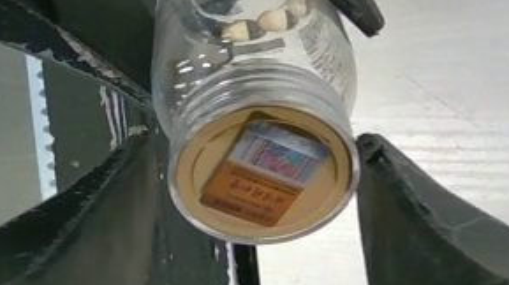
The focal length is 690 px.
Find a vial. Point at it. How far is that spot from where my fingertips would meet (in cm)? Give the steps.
Where the fingertips would meet: at (255, 147), depth ≈ 14.9 cm
Vial: at (254, 85), depth ≈ 13.8 cm
Ahead = object depth - fingertip depth = 13.8 - 14.9 = -1.1 cm
Right of the fingertips ≈ 0.0 cm
Down from the fingertips ≈ -1.4 cm
Distance = √(ahead² + right² + down²) = √((-1.1)² + 0.0² + (-1.4)²) = 1.8 cm
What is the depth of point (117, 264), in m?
0.104
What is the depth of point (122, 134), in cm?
37.8
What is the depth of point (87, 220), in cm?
9.5
